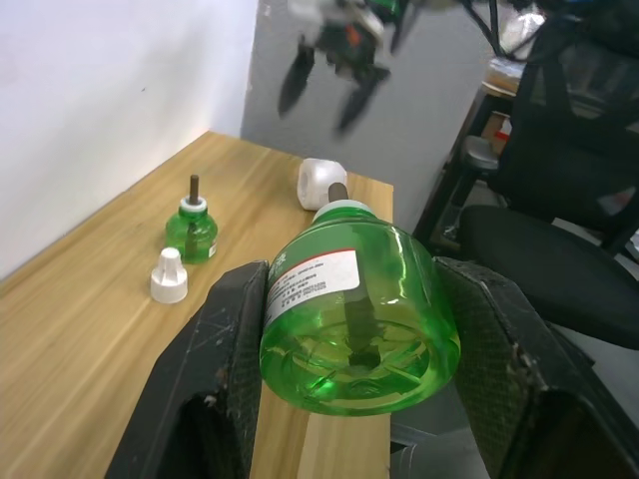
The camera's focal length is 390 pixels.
Q: how far away is the surface at (180, 343) from the camera in this shot
(in cm) Answer in JSON.
A: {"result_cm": 6.4}
Q: Tell me how far it is between the surface at (518, 127) and the surface at (180, 343). (in cm) Answer in JSON.
A: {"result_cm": 113.3}
Q: Which one is farther, camera-wise: the surface at (518, 127) or the surface at (120, 194)? Answer in JSON.
A: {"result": "surface at (518, 127)"}
Q: Can you estimate how far the surface at (288, 446) is from the surface at (210, 300)? (in cm) Answer in JSON.
A: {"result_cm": 19.4}
Q: Say the depth of the surface at (613, 306). (in cm) Answer in JSON.
A: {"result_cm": 84.6}
Q: Distance of the surface at (210, 300) from the lens? (in cm) Answer in JSON.
A: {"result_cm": 7.4}
Q: Where along the depth axis is the surface at (221, 346), counting from the camera? (in cm) Answer in JSON.
A: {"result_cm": 6.3}
Q: Say the depth of the surface at (288, 446). (in cm) Answer in JSON.
A: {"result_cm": 23.2}
